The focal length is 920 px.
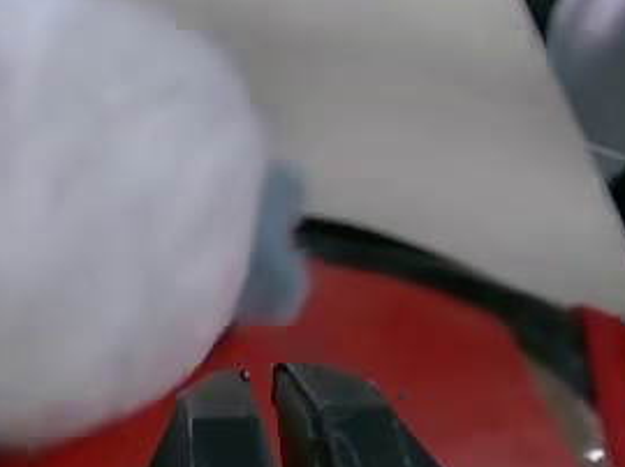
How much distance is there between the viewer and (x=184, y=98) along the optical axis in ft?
0.493

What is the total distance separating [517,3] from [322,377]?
1.145 ft

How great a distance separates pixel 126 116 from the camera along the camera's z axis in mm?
143

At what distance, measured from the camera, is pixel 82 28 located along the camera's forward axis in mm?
149

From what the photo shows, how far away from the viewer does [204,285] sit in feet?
0.485

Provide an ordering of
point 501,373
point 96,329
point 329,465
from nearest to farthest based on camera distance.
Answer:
point 329,465 < point 96,329 < point 501,373

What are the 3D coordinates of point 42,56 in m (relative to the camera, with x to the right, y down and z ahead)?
(-0.043, -0.028, 0.143)

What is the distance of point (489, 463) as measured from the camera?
0.185m

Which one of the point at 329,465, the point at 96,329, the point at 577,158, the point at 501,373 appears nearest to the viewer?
the point at 329,465

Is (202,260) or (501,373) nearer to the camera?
(202,260)

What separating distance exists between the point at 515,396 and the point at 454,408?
0.049 ft

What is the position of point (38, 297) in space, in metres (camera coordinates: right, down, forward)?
(-0.039, 0.009, 0.127)

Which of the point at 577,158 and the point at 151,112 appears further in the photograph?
the point at 577,158

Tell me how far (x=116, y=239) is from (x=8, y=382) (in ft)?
0.088

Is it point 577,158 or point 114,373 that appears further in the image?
point 577,158

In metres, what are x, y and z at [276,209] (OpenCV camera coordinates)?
(-0.007, -0.005, 0.178)

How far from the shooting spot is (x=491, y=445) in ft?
0.617

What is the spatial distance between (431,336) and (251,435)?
12.8 cm

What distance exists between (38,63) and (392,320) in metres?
0.098

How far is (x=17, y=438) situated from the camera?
0.436 feet

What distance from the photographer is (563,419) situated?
0.198 m

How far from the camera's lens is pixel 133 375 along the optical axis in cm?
14.1

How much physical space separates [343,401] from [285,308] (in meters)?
0.103
